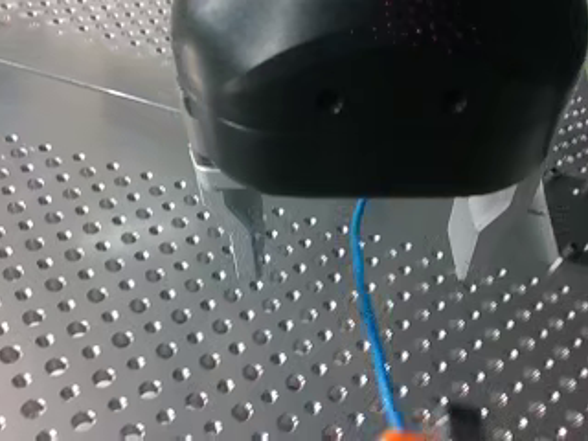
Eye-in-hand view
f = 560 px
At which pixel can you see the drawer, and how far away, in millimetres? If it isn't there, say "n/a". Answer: n/a
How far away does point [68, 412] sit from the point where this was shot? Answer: 227 mm
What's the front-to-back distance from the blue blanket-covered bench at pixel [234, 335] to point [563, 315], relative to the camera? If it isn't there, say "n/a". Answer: n/a
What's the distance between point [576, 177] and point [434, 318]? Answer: 201 mm
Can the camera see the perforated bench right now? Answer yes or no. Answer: yes
